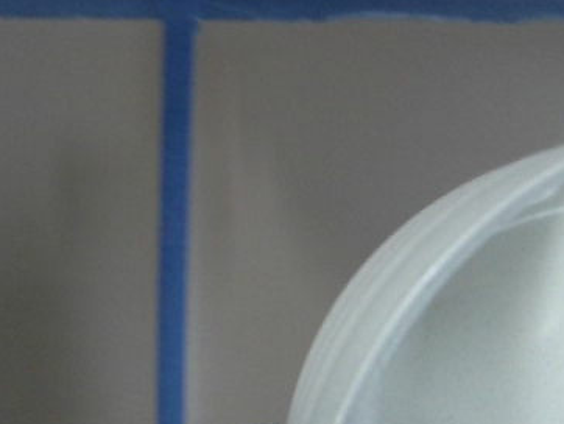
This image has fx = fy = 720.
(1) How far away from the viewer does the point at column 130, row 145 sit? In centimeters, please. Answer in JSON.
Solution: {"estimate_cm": 22.7}
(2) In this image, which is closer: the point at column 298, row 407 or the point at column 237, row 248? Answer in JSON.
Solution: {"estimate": "point at column 298, row 407"}
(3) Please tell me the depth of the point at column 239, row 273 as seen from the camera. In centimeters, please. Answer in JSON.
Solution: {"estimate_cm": 24.8}
